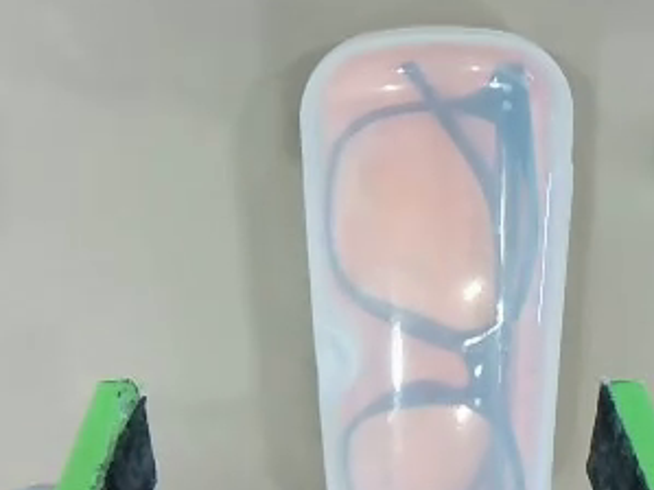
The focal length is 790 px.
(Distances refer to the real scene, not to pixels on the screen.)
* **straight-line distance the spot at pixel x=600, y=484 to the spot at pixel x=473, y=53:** 4.2 in
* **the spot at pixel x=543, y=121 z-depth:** 7.5 in
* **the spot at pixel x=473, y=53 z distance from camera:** 7.3 in
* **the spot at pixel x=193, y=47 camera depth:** 7.4 in
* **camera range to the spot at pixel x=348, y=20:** 7.2 in
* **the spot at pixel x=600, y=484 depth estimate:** 5.0 in
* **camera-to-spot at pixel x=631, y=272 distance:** 8.1 in
